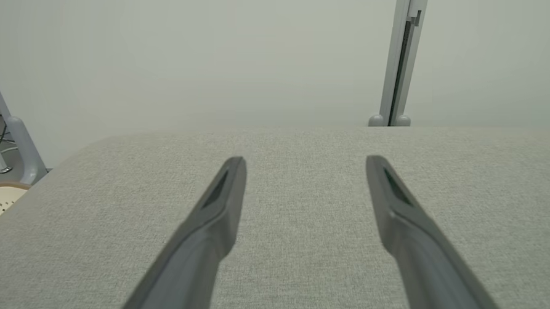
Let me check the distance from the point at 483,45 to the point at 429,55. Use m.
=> 0.135
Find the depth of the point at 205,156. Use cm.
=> 40.8
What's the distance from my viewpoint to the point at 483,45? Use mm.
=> 664
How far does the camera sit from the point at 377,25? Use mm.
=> 672
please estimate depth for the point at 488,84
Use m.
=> 0.712
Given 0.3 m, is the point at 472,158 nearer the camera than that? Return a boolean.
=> false
